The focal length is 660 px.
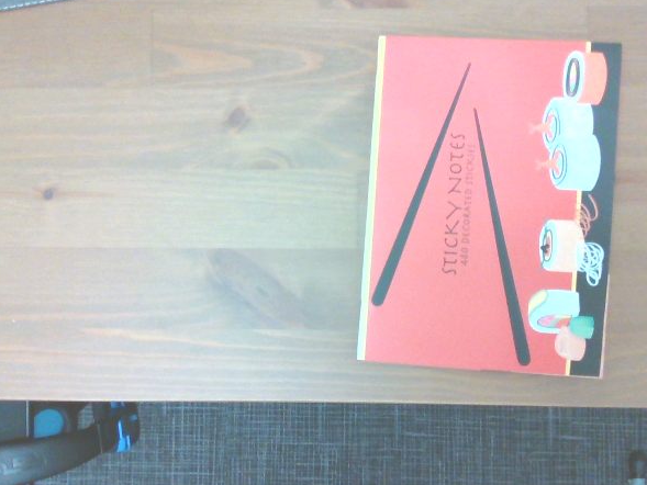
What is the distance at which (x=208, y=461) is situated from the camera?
41.36 inches

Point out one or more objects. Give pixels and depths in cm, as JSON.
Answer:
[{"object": "pink booklet", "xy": [484, 206], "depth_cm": 36.2}]

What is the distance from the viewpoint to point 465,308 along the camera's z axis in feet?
1.183

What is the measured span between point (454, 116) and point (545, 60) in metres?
0.056

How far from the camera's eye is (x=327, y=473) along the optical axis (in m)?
1.040

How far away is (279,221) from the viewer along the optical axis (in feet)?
1.225

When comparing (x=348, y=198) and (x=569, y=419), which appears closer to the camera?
(x=348, y=198)

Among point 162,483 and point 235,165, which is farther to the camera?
point 162,483

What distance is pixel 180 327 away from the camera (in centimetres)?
37.2

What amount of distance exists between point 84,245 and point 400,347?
184 millimetres

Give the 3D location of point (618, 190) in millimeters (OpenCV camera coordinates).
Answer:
(162, -29, 367)

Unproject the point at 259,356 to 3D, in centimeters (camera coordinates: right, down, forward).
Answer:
(-3.5, 6.3, 37.0)

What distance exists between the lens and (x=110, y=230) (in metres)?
0.375

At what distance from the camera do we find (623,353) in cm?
36.4

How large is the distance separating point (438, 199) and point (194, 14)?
0.171m

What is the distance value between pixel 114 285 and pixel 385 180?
0.161 meters

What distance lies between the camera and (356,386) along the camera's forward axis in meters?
0.368
